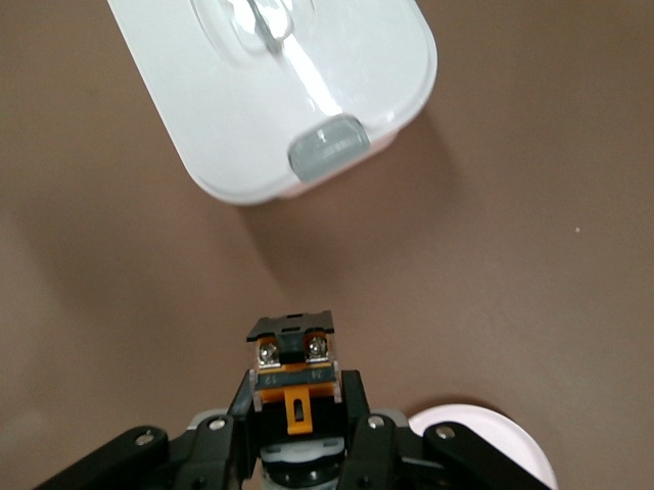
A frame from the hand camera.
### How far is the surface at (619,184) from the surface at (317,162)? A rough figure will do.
35 centimeters.

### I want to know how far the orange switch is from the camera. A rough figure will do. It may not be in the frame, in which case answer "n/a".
13 centimeters.

